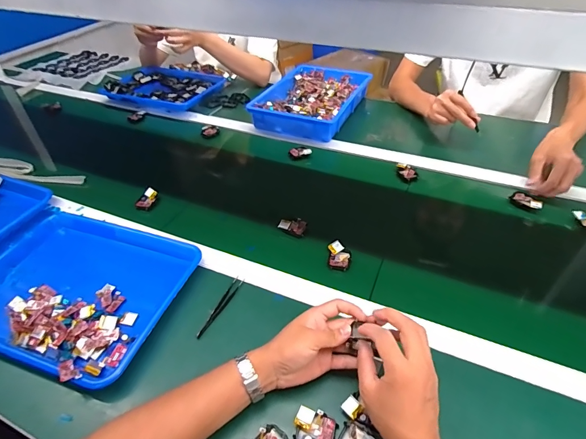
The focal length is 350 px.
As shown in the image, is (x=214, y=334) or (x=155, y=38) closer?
(x=214, y=334)

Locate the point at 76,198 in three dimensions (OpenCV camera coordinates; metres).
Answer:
(-0.479, -0.046, 0.789)

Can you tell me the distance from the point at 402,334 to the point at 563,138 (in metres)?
0.608

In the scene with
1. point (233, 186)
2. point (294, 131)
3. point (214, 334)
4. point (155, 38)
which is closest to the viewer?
point (214, 334)

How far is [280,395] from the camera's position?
436 mm

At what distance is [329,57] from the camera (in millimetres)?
2562

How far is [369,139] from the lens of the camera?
0.887m

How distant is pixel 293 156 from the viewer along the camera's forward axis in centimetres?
83.2

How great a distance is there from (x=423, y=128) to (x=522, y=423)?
720 millimetres

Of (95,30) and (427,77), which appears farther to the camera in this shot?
(95,30)

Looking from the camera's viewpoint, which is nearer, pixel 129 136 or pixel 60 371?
pixel 60 371

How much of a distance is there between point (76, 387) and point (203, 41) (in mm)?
910

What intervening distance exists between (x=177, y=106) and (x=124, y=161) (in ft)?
1.386

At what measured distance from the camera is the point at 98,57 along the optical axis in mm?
1326

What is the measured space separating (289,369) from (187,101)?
83.8 cm

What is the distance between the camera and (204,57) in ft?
4.075

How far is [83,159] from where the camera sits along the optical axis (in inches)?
47.44

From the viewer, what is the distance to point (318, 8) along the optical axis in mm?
298

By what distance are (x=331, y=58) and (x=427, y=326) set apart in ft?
8.000

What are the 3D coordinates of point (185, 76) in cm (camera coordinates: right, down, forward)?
(-34.5, -46.3, 114.7)

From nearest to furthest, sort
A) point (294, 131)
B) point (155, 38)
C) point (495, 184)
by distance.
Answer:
point (495, 184)
point (294, 131)
point (155, 38)

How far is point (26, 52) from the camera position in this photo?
1592 mm

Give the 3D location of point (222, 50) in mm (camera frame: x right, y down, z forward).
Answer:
(-207, -494, 1038)
